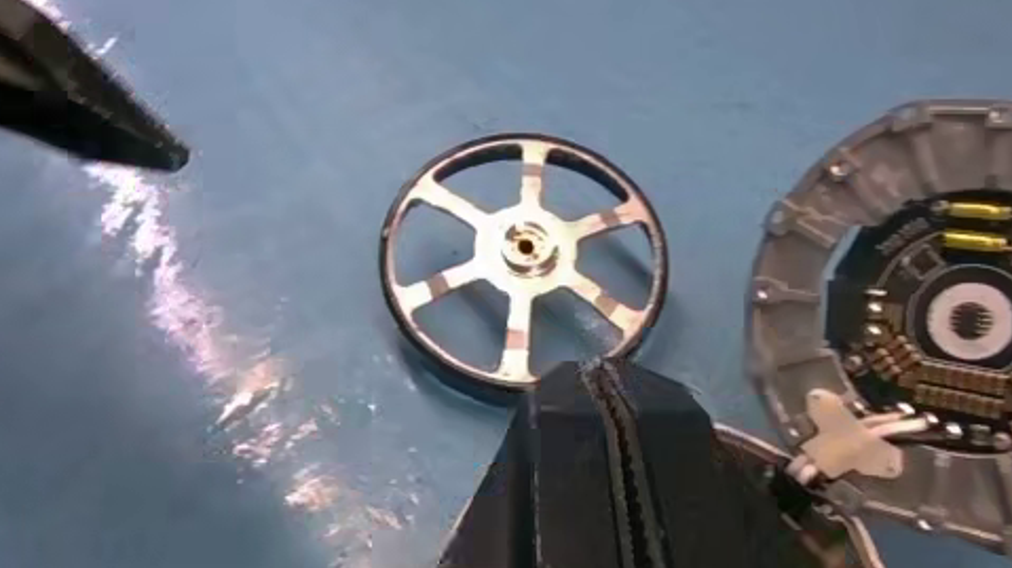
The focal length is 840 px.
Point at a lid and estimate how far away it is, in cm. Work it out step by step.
Location: (964, 303)
Edge pixels: (964, 100), (964, 537)
Span in the image = 537 − 100 = 437 px
Physical span ≈ 9.0 cm
Distance = focal length × physical span / span in the image = 840 × 9.0 / 437 = 17.3 cm
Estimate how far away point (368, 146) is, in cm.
32.5
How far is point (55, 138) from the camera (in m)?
0.137
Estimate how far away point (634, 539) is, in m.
0.069
